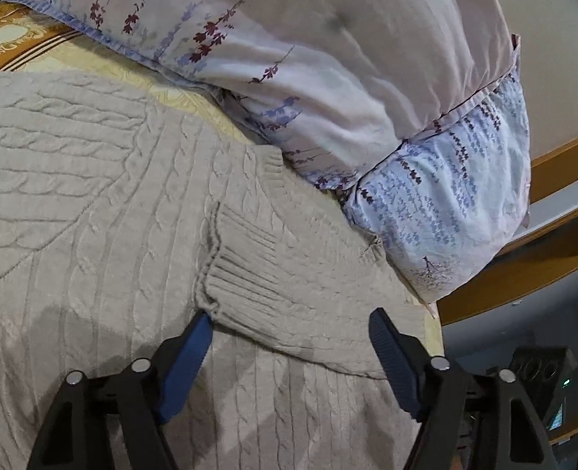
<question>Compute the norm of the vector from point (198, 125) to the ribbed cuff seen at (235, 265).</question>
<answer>Going straight from point (198, 125) to the ribbed cuff seen at (235, 265) covers 10.2 cm.</answer>
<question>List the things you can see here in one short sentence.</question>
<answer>I can see a grey knitted garment, floral pillows, a yellowish sheet, some wooden edging and two dark gripper fingers.</answer>
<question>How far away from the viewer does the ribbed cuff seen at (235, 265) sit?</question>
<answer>Looking through the camera, the ribbed cuff seen at (235, 265) is about 14.7 cm away.</answer>
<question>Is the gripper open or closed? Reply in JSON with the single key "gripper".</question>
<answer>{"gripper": "open"}</answer>
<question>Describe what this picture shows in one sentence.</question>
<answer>A gripper is held over a grey knitted garment with a ribbed cuff, spread out on a bed beside white pillows with a floral pattern.</answer>
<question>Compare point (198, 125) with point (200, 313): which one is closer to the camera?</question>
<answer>Between point (198, 125) and point (200, 313), the one more in the foreground is point (200, 313).</answer>
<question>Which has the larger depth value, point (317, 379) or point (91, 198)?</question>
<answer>Between point (317, 379) and point (91, 198), the more distant from the lens is point (317, 379).</answer>
